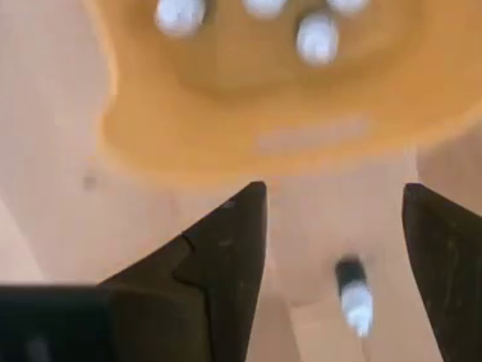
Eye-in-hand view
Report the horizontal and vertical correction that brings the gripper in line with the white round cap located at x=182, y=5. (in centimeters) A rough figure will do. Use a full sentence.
Relative to where the gripper currently aims, the white round cap located at x=182, y=5 lies 6cm left and 5cm up.
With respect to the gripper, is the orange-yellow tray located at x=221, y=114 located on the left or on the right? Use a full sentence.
To bring the tool in line with the orange-yellow tray located at x=221, y=114, nudge it left.
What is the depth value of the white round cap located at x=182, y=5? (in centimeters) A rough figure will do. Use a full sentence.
The depth of the white round cap located at x=182, y=5 is 16cm.
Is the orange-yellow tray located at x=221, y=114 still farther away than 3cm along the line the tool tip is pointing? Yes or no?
Yes.
